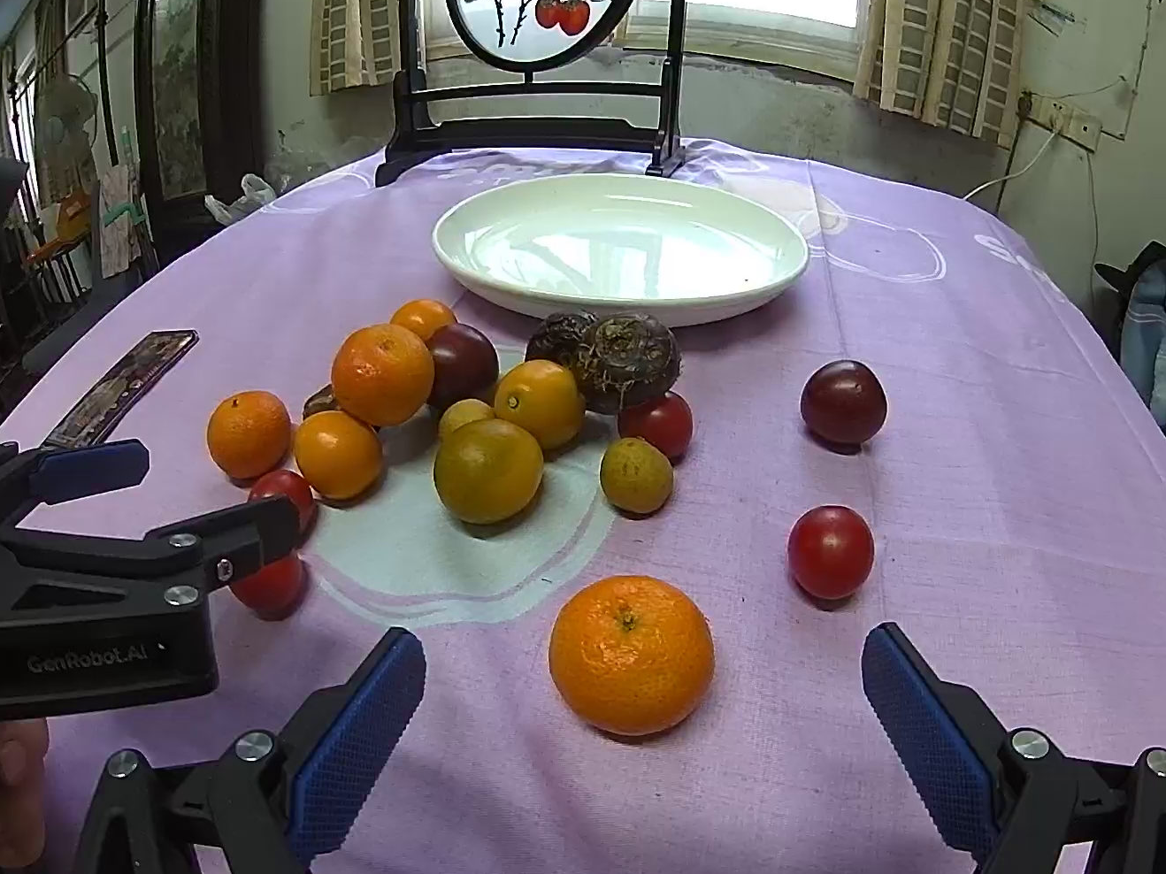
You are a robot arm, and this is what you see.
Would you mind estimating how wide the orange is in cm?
about 4.5 cm

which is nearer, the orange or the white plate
the orange

